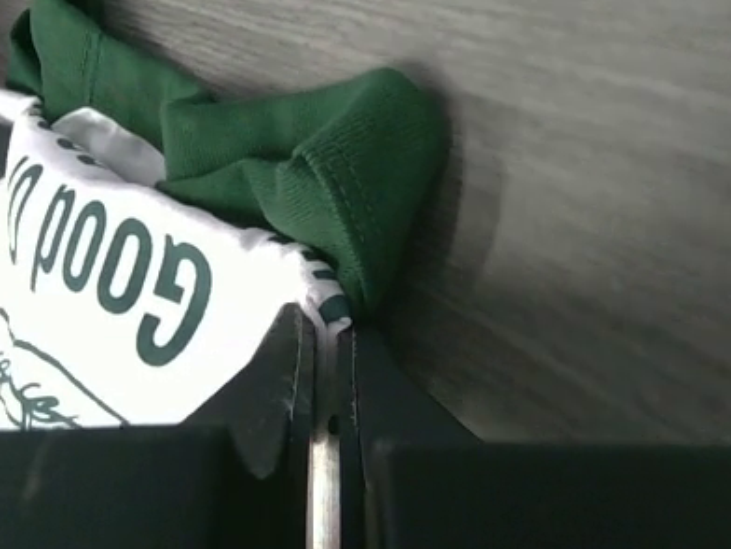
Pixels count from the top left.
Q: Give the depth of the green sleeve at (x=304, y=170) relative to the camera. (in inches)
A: 5.2 inches
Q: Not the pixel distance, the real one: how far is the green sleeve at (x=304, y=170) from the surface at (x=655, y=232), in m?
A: 0.060 metres
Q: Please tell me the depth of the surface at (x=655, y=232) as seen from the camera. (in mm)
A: 106 millimetres
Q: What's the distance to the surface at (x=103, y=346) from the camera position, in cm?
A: 17.1 centimetres
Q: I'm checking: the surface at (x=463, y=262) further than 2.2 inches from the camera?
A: yes
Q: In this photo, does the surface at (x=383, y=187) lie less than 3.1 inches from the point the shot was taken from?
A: no
